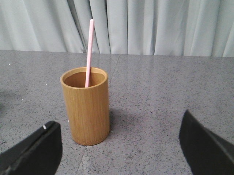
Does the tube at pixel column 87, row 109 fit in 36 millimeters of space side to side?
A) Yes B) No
B)
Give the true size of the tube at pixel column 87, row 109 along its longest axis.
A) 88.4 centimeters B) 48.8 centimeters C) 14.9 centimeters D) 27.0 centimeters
C)
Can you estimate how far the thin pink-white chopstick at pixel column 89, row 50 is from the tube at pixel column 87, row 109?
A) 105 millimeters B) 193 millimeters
A)
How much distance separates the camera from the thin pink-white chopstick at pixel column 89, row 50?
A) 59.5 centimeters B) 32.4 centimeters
B)
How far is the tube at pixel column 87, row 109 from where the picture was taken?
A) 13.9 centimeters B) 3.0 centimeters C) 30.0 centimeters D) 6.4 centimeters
C)
